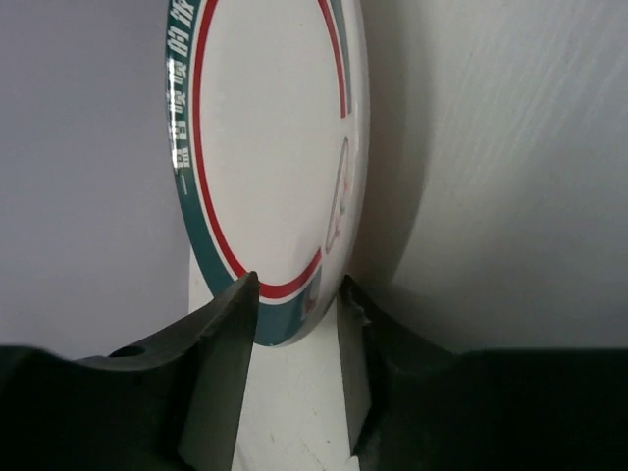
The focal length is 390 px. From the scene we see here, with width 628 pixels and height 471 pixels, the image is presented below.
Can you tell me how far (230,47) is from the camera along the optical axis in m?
0.199

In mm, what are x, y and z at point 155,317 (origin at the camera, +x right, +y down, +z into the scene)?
(-174, 83, 419)

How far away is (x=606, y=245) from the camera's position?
76 mm

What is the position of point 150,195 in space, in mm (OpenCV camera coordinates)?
(-138, -38, 321)

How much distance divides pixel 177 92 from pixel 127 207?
12.1cm

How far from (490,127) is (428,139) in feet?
0.064

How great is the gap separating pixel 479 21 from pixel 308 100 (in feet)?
0.234

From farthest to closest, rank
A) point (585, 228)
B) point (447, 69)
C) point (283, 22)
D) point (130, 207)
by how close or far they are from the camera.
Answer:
point (130, 207) > point (283, 22) > point (447, 69) > point (585, 228)

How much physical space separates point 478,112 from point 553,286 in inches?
1.78

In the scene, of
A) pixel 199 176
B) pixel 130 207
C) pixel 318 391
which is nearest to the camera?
pixel 318 391

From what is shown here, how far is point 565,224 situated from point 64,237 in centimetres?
34.2

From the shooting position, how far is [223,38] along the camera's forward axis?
7.99 inches

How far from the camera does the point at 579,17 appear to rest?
0.075 m

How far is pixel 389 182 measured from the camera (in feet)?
0.412

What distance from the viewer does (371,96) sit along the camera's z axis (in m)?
0.126

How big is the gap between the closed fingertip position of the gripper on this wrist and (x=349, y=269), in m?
0.021

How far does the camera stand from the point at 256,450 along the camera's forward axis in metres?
0.281

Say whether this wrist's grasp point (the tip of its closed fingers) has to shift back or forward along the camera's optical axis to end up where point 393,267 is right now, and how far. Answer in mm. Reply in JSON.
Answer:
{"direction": "back", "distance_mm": 20}

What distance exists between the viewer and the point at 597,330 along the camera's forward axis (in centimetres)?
8.0

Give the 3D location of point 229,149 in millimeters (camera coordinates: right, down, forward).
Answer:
(-49, -52, 219)

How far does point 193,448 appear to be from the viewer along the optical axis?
83 millimetres

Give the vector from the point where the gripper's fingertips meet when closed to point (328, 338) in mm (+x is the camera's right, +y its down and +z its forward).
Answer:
(12, 27, 22)

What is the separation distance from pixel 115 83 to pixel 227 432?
0.793 ft

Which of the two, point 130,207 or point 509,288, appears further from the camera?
point 130,207

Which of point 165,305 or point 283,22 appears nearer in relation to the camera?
point 283,22

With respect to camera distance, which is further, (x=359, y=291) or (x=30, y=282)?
(x=30, y=282)

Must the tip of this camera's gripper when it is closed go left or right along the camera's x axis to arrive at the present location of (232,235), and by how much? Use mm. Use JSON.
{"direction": "left", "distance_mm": 43}
